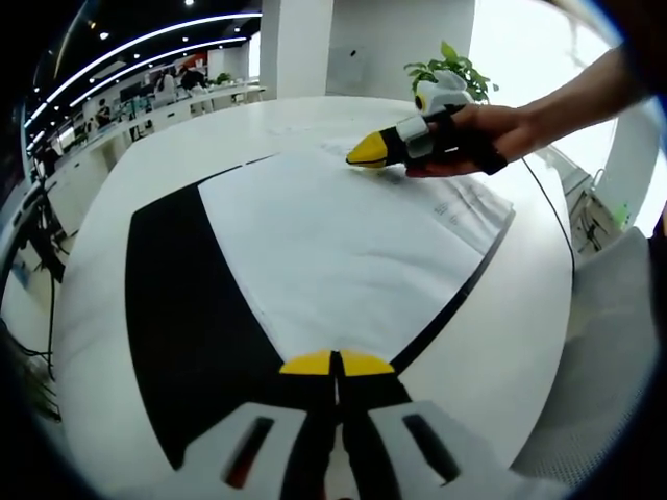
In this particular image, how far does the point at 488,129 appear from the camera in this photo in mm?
175

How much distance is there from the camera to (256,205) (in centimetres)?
21.5

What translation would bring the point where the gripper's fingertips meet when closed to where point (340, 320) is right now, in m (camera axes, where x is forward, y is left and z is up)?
(0.020, 0.001, 0.014)

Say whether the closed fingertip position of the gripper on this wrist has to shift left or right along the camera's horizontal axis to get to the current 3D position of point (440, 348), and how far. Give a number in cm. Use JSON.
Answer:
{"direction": "right", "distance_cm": 6.7}

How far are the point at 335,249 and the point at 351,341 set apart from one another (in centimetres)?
7.7

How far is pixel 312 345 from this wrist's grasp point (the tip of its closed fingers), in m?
0.019

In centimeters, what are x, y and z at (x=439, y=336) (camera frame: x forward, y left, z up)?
(13.2, -7.2, -6.0)

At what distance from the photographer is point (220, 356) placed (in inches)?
4.38

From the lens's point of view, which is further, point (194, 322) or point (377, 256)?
point (377, 256)

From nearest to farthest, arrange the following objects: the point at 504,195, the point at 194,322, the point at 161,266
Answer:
the point at 194,322, the point at 161,266, the point at 504,195

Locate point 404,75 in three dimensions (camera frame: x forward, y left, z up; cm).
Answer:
(200.0, -86.8, 219.4)

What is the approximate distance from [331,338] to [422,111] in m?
0.286

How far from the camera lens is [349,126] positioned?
47.0 cm

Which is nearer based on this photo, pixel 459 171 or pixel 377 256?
pixel 377 256

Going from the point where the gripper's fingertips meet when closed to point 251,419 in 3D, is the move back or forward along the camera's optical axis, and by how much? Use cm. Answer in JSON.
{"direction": "back", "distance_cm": 6.6}

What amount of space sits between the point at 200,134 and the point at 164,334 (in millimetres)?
544

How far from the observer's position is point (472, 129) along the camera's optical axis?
0.185m

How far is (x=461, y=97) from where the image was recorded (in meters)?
0.184

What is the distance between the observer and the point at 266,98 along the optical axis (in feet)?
7.655

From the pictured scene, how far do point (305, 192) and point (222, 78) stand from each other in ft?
19.180

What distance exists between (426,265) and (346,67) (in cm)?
361.4

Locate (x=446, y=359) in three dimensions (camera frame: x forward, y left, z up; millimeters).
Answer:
(120, -74, -73)

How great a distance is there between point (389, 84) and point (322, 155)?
9.516 ft

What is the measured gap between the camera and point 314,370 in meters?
0.086

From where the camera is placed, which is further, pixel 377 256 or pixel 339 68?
pixel 339 68

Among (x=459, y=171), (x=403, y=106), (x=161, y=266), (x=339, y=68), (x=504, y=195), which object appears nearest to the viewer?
(x=161, y=266)

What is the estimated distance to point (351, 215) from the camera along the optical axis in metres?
0.210
